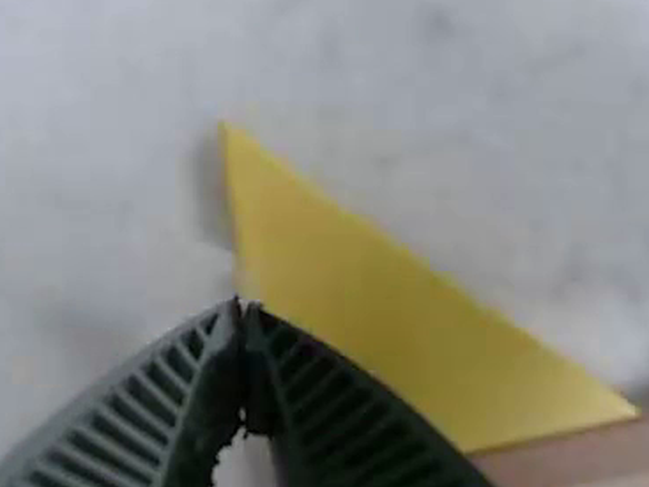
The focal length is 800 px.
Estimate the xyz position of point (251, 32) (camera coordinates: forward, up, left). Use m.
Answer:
(0.140, 0.037, 0.013)

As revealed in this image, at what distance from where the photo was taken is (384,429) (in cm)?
10.1

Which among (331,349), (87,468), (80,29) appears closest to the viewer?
(87,468)

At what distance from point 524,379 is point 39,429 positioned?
89mm

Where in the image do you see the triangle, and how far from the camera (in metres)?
(377, 309), 0.145 metres

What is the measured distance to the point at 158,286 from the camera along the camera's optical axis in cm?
14.2

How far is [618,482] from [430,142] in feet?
0.24

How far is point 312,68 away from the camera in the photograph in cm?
14.2

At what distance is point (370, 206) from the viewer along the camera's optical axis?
5.72 inches

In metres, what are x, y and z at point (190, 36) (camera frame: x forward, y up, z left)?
(0.138, 0.036, 0.024)

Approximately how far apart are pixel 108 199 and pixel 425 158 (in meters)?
0.06

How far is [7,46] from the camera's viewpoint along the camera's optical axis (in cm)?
13.4

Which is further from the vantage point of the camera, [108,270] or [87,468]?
[108,270]

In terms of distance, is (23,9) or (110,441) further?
(23,9)

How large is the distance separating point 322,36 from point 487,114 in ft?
0.11

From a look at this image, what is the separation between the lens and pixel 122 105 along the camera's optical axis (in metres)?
0.14

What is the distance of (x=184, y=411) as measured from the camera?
10.2 centimetres

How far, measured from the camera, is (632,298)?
6.11 inches
